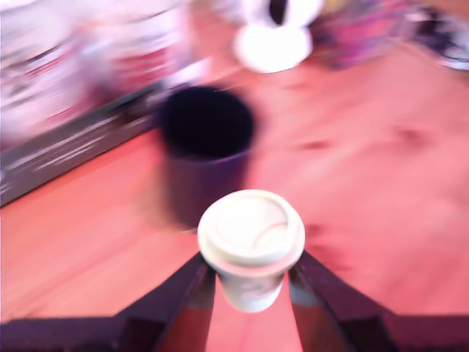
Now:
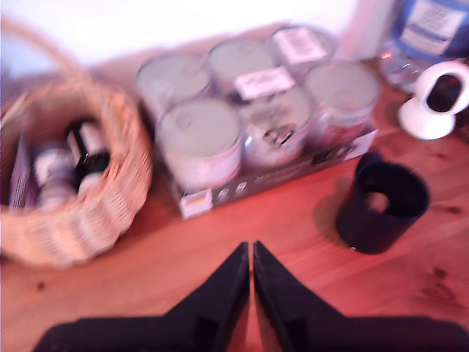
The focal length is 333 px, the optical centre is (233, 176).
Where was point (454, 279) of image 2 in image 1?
[334, 233]
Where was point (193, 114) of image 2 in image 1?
out of view
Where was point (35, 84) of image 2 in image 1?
out of view
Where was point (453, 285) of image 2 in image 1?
[334, 242]
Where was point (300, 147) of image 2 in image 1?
[76, 99]
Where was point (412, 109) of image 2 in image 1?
[248, 35]
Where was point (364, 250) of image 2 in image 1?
hidden
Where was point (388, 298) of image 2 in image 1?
hidden
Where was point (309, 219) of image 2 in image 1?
[127, 205]
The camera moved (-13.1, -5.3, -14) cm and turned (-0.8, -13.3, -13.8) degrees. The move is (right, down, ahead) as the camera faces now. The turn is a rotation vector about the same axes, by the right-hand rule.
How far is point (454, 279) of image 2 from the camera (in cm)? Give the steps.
Match in image 1: (334, 233)
Lens distortion: small
Corrected for the turn = (334, 233) rotated by (0.8, 13.3, 13.8) degrees = (407, 268)
Parallax in x = 407 - 454 = -47 px
Pixels from centre = 407 - 233 = 174 px
Depth = (focal length · move right - pixels from centre · move ahead) / parallax = (333 · (-13.1) - 174 · (-14)) / (-47) = (-4362.3 - (-2436)) / (-47) = -1926.3 / (-47) = 41.0 cm
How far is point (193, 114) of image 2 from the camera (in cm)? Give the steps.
Match in image 1: out of view, so can't triangulate
Depth by eye ≈ 39.8 cm
